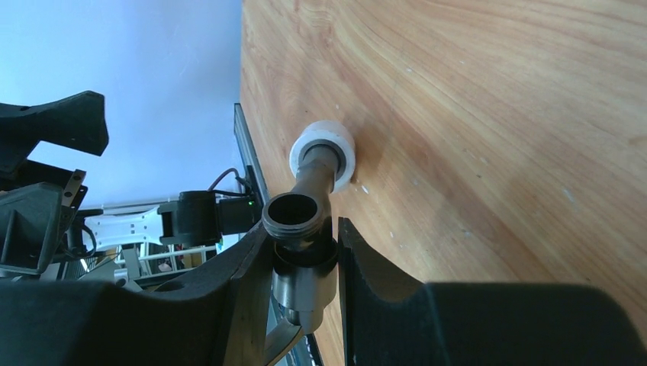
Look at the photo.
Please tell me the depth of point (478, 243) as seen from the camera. 133 mm
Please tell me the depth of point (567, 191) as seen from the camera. 99 mm
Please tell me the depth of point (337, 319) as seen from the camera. 284 mm
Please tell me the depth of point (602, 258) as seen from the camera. 92 mm
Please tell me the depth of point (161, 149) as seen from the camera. 776 mm
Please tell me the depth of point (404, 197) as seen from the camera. 178 mm
